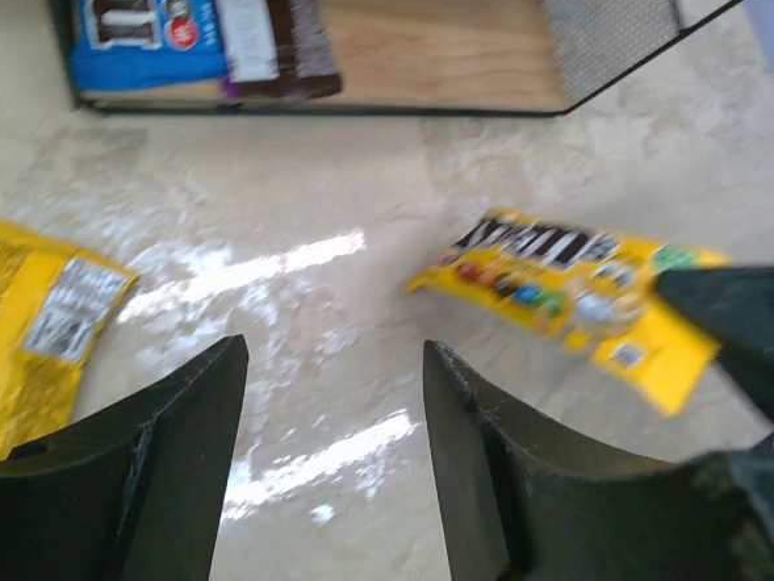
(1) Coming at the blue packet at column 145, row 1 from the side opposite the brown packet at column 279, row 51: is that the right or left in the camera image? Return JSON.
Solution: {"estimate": "left"}
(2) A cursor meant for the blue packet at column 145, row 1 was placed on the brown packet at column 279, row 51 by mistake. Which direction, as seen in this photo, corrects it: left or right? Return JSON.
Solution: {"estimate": "left"}
